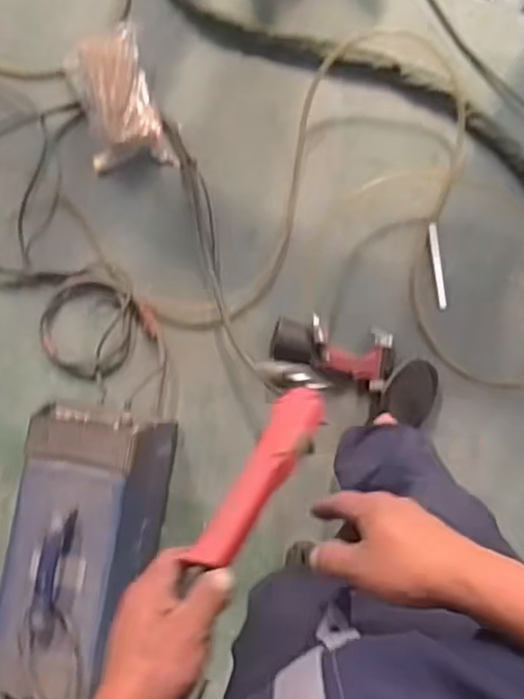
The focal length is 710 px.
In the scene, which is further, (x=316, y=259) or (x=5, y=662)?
(x=316, y=259)

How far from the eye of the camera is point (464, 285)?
141.7 centimetres

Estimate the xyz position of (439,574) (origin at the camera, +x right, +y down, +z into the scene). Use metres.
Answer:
(0.115, 0.147, 0.455)

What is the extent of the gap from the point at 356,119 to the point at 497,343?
1.742ft

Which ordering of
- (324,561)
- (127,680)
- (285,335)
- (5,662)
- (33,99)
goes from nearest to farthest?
(127,680) < (324,561) < (5,662) < (285,335) < (33,99)

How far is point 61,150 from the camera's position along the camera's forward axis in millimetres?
1471

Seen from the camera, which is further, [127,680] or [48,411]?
[48,411]

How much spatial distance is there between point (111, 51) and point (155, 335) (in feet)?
1.922

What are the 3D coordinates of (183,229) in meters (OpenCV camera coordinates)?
(-0.158, -0.242, 1.443)

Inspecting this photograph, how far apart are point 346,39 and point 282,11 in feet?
0.543

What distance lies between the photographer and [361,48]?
140.1cm

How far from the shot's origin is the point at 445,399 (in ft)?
4.583

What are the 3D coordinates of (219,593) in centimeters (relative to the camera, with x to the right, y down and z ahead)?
(-3.0, 17.6, 50.2)

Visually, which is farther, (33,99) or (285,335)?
(33,99)

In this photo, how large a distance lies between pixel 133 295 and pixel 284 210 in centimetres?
35.1

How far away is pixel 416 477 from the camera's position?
0.947m

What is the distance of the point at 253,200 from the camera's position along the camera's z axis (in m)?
1.450

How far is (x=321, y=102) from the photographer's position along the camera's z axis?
1.438m

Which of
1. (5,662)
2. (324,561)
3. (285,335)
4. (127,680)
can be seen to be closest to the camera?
(127,680)

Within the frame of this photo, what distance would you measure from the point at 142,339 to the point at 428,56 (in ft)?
2.586

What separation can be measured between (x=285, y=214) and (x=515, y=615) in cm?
112.1

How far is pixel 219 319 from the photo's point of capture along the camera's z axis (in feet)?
4.671

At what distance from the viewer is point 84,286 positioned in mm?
1454
